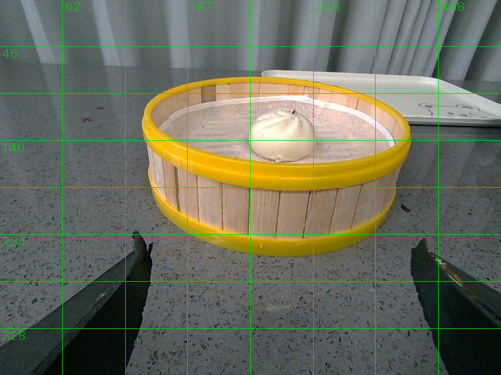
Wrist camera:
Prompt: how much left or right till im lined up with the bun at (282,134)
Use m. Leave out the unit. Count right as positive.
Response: 0.019

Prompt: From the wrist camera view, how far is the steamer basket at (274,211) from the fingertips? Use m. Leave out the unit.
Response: 0.088

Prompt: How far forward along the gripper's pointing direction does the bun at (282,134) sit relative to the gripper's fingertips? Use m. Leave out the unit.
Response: 0.170

